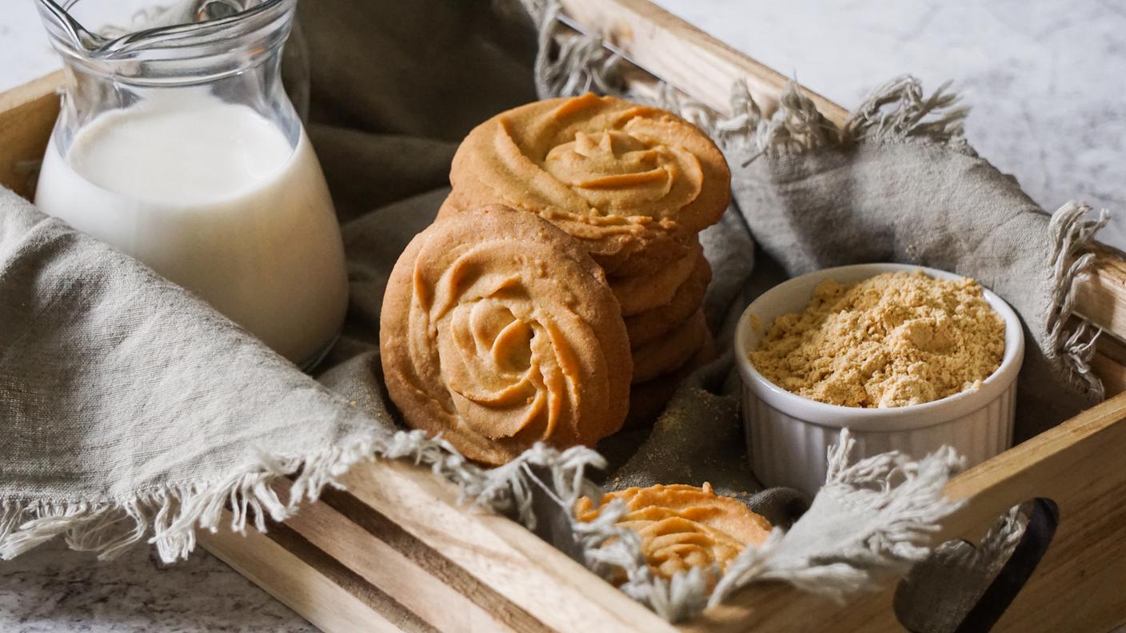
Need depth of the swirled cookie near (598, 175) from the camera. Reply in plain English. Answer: 21.6in or so.
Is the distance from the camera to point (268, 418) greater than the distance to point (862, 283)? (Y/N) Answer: N.
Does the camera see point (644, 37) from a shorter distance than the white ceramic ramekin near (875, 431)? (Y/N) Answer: N.
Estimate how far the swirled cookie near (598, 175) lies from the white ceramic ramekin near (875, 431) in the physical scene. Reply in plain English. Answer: About 3.9in apart.
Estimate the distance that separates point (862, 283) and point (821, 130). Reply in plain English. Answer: Around 2.1in, point to point.
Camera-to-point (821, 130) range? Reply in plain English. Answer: It's about 23.3in away.
